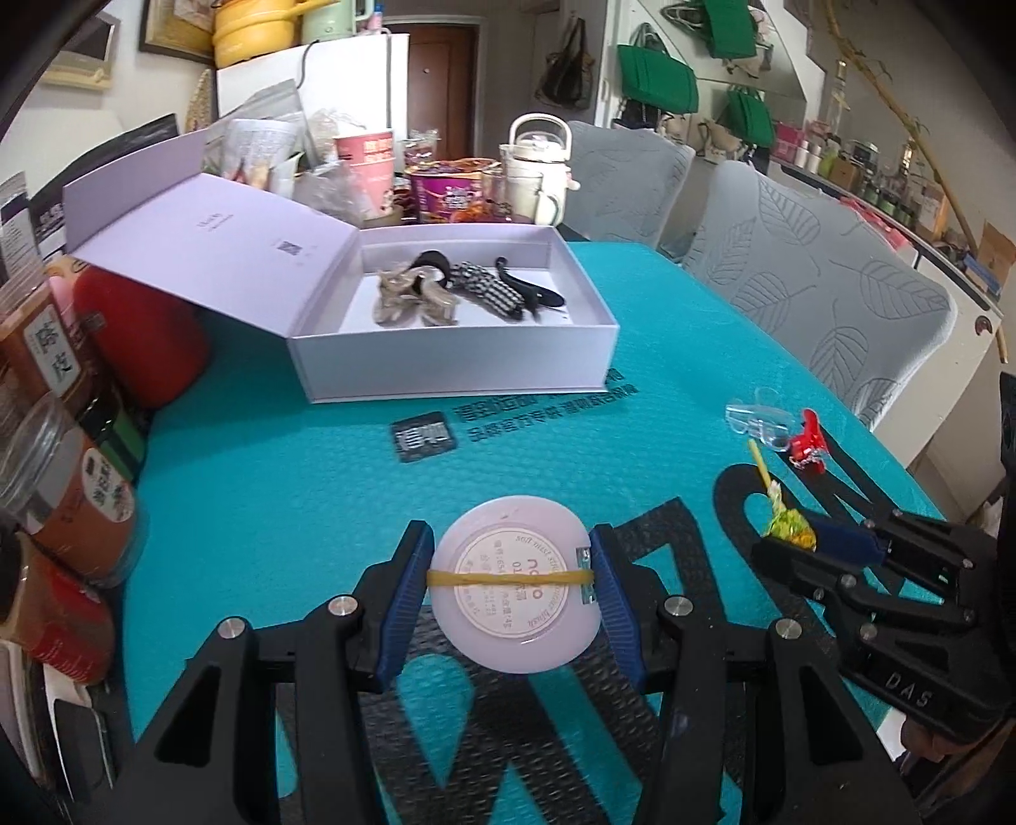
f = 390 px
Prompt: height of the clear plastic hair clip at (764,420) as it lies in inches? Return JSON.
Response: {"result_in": 0.9}

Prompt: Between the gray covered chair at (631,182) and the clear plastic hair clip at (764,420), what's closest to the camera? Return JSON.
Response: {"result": "clear plastic hair clip"}

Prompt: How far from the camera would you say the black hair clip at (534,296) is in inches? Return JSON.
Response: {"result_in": 13.4}

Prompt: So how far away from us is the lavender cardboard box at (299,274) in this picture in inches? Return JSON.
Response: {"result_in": 10.2}

